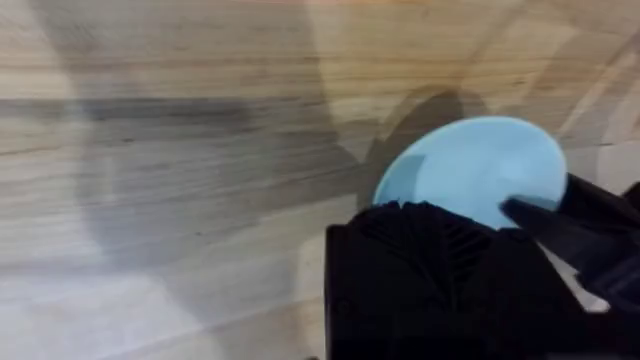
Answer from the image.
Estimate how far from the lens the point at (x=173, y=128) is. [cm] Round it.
15 centimetres

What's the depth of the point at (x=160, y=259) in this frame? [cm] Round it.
18 centimetres

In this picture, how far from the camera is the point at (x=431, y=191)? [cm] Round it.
19 centimetres

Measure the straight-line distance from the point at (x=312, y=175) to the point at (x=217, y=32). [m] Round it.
0.09 metres

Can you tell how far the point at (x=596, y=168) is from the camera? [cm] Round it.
36 centimetres

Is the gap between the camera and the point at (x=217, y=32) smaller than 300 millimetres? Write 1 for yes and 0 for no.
1

